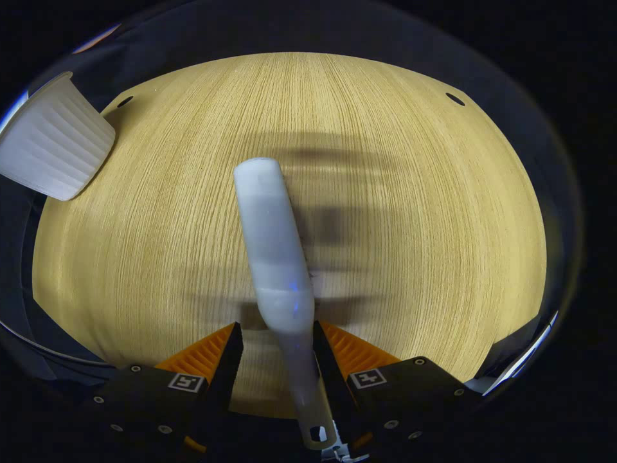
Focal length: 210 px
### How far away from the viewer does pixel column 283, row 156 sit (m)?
Maybe 0.202 m.

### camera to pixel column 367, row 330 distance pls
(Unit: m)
It's roughly 0.160 m from the lens.

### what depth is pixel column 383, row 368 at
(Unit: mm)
75 mm, roughly.

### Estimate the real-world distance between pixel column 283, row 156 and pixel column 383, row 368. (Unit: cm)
21.6 cm

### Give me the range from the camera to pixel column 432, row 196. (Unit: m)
Estimated at 0.197 m.

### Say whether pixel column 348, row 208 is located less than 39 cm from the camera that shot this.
yes

